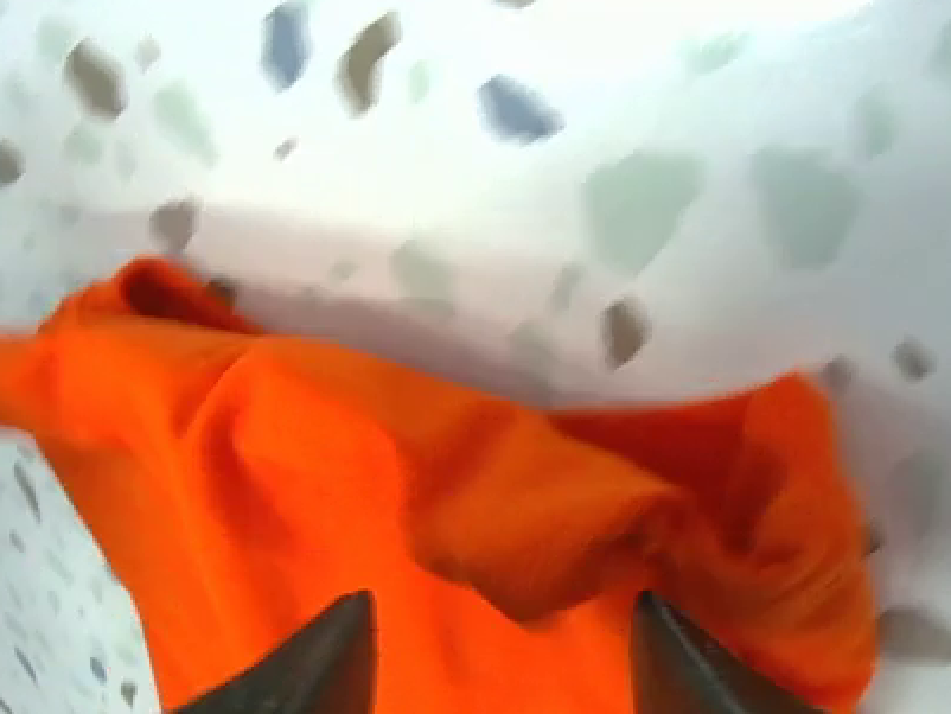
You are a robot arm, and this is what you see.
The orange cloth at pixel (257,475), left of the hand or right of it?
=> left
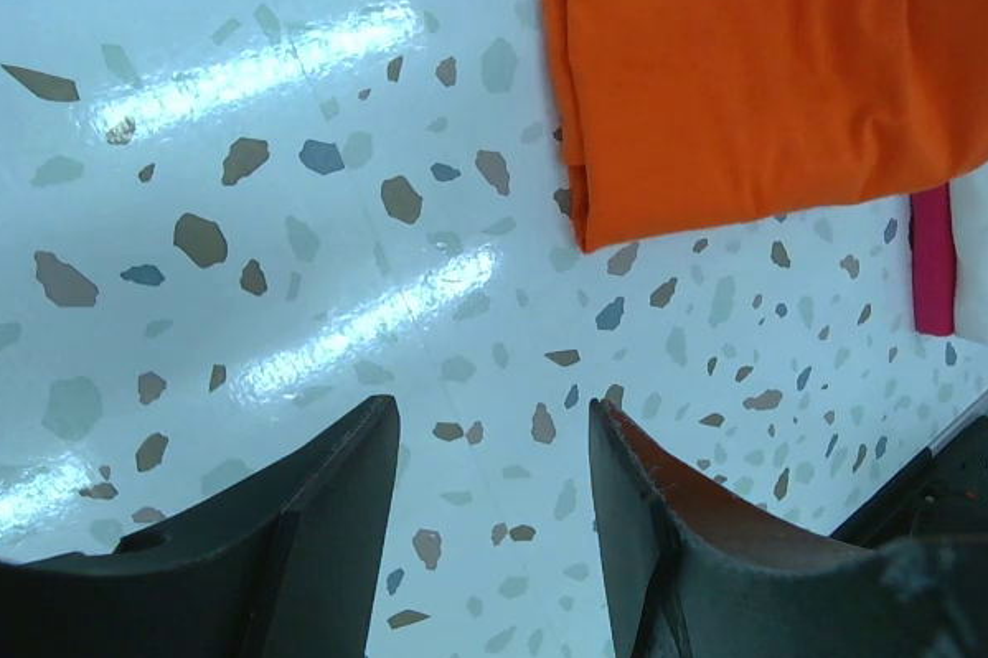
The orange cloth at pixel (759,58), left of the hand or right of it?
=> right
